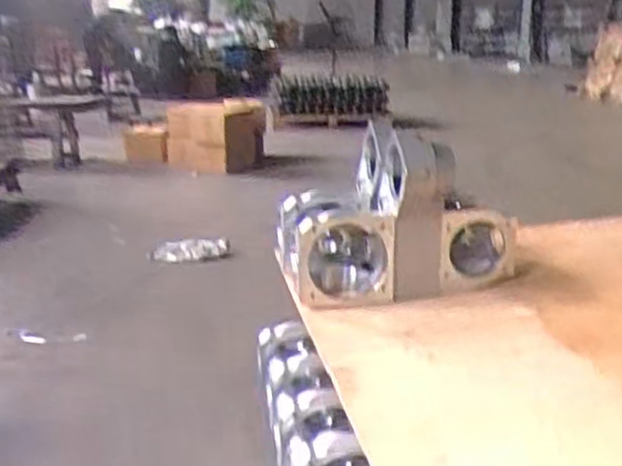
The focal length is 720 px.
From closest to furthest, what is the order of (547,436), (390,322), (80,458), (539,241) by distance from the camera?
(547,436) → (390,322) → (539,241) → (80,458)

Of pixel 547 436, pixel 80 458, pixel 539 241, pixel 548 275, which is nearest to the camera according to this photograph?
pixel 547 436

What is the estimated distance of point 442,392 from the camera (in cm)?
103.7

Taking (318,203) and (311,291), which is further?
(318,203)

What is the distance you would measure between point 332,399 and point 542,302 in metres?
0.471

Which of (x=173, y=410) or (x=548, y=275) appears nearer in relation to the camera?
(x=548, y=275)

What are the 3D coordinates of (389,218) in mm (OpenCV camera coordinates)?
(160, -28, 1447)

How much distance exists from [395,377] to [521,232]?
0.821m

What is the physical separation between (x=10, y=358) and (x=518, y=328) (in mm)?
1662

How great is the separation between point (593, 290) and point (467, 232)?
0.295 metres

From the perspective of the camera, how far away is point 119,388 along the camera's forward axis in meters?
2.158

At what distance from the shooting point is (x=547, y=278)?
1.556 m

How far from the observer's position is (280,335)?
1738mm

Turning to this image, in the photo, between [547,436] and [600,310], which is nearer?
[547,436]

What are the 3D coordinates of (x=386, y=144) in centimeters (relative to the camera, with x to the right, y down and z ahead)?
(16.2, -19.0, 152.4)

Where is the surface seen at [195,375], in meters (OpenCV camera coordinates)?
(-0.340, 0.420, 2.110)

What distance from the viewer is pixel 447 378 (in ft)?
3.571

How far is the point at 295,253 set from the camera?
1535 millimetres

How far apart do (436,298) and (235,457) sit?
0.747 meters

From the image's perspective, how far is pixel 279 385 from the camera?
1598 mm

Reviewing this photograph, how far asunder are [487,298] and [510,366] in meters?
0.343

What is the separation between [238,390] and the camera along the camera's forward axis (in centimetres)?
193.2

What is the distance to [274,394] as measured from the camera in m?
1.590
